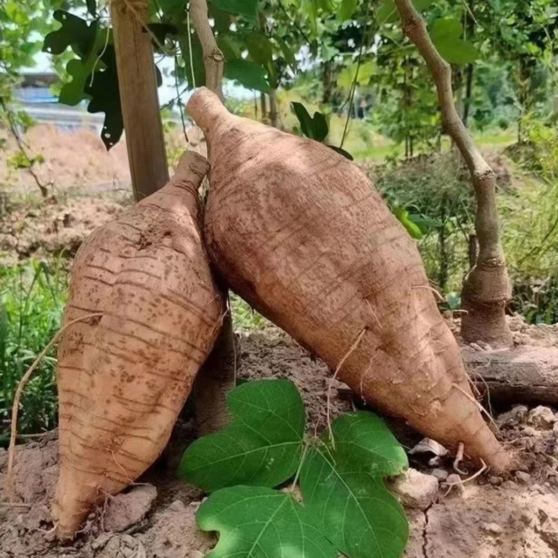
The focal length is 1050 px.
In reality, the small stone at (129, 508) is 3.3 cm wide.
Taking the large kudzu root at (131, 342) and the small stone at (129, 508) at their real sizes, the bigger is the large kudzu root.
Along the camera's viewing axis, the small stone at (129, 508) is 99.2 cm out.
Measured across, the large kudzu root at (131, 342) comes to 13.6 cm.
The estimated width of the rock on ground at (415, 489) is 4.4 cm.
